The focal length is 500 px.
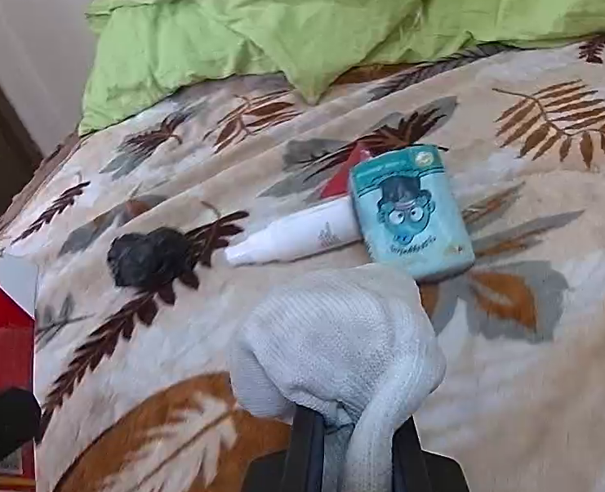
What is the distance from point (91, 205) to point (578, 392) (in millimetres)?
564

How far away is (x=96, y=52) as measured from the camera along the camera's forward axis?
2.606 ft

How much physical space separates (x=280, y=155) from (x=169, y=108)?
1.053 feet

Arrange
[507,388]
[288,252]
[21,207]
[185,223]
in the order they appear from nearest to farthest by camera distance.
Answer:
1. [507,388]
2. [288,252]
3. [185,223]
4. [21,207]

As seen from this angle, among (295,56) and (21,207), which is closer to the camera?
(295,56)

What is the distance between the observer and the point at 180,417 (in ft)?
0.857

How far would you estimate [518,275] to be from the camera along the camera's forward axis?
0.839 feet

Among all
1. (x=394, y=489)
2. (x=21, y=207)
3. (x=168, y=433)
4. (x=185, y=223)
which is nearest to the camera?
(x=394, y=489)

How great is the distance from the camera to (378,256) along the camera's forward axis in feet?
0.911

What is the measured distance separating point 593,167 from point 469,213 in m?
0.097

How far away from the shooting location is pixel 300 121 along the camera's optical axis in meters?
0.508

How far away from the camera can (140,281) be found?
365 millimetres

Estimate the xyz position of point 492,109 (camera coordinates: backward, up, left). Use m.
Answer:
(-0.408, 0.123, -0.165)

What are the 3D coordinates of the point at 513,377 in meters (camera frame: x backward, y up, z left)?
(-0.206, -0.058, -0.095)

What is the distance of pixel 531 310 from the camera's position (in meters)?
0.233

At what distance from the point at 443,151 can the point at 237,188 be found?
0.590 ft

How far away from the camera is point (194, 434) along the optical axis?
24.7cm

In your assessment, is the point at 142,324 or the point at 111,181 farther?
the point at 111,181

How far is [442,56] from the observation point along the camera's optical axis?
21.35 inches

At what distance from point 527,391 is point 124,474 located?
0.210 m

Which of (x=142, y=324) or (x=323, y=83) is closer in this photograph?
(x=142, y=324)

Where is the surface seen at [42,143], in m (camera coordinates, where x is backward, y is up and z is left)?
(-1.159, 0.272, 0.677)

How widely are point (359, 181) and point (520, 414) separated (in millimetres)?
158
